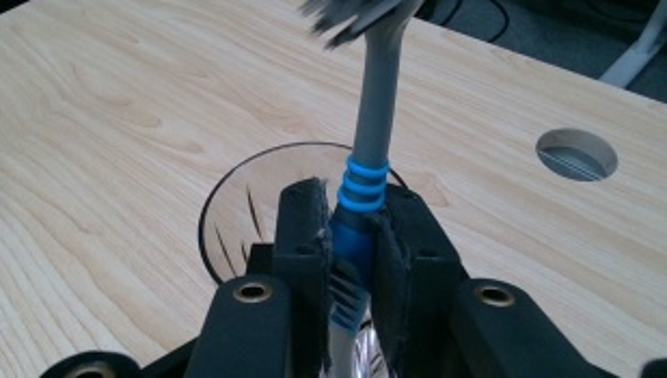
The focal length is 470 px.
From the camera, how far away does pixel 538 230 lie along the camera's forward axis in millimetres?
281

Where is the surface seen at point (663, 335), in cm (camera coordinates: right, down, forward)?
(16.3, 7.3, 23.6)

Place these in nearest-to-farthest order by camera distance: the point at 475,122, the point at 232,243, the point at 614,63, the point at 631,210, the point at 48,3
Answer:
the point at 232,243 < the point at 631,210 < the point at 475,122 < the point at 48,3 < the point at 614,63

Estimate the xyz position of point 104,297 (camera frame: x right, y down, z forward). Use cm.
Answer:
(-13.1, 6.2, 26.0)

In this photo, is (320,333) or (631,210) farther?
(631,210)

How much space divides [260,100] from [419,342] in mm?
317

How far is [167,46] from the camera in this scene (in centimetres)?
43.2

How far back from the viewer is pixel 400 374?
3.21 inches

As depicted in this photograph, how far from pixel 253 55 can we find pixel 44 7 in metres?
0.266

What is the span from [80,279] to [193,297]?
0.237ft

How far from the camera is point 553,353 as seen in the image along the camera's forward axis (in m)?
0.061

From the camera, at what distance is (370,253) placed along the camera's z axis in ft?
0.316

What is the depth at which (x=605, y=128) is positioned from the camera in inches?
13.21

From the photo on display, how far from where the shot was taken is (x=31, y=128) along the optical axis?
14.28 inches

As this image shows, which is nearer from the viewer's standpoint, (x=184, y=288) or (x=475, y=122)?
(x=184, y=288)

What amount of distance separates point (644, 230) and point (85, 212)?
0.345 meters

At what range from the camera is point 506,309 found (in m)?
0.070
